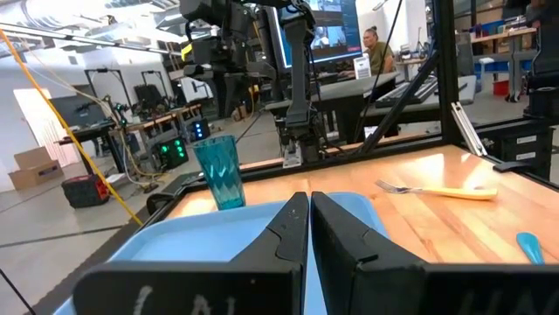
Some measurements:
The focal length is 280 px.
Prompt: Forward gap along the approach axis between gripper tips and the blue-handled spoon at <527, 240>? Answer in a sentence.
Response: Ignoring sideways offset, the blue-handled spoon at <527, 240> is ahead of the fingertips along the tool axis by 19.8cm.

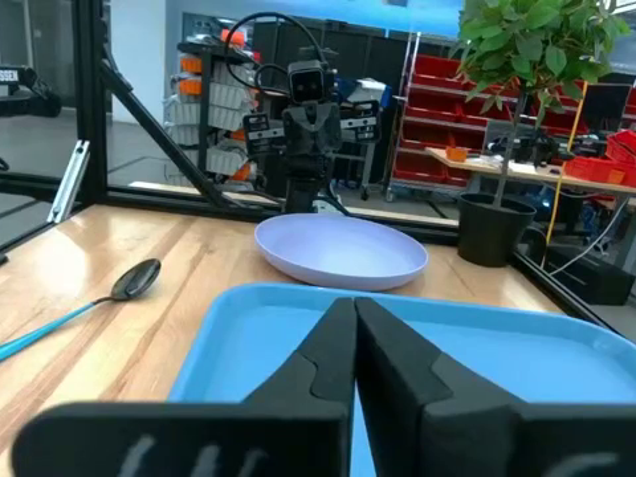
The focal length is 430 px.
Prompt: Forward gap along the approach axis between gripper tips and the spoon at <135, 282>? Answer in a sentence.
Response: Ignoring sideways offset, the spoon at <135, 282> is ahead of the fingertips along the tool axis by 30.2cm.

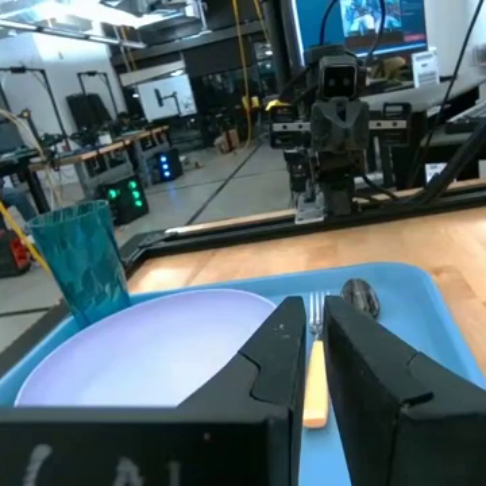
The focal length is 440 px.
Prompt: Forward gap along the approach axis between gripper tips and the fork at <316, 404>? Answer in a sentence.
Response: Ignoring sideways offset, the fork at <316, 404> is ahead of the fingertips along the tool axis by 18.6cm.

